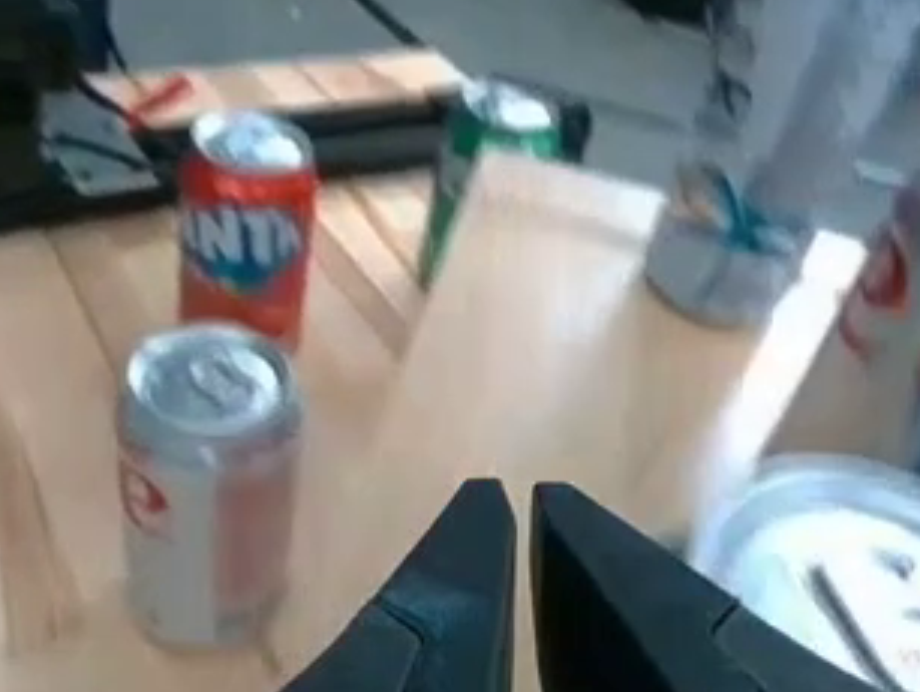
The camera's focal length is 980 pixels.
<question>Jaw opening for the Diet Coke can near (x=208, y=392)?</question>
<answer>approximately 5.8 cm</answer>
